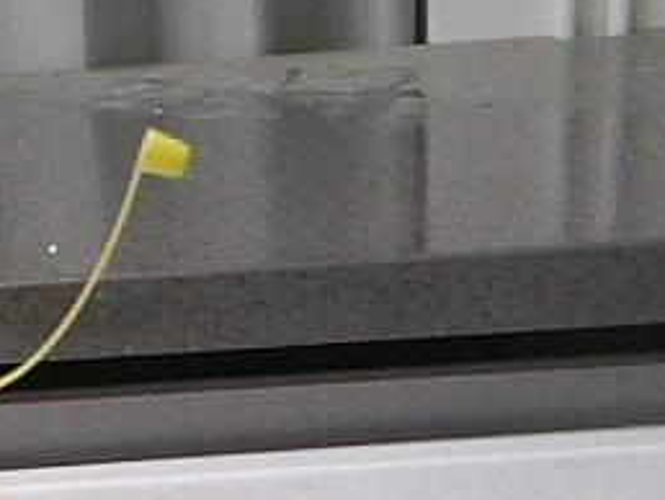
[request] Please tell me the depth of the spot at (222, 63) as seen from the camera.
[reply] It's 44.5 inches away.
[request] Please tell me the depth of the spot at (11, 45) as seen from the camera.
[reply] It's 46.2 inches away.
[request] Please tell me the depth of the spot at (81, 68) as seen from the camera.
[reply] It's 45.4 inches away.
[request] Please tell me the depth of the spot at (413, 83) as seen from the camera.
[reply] It's 39.4 inches away.
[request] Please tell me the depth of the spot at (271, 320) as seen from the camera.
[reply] It's 22.9 inches away.
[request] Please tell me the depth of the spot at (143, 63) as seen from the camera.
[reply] It's 47.7 inches away.
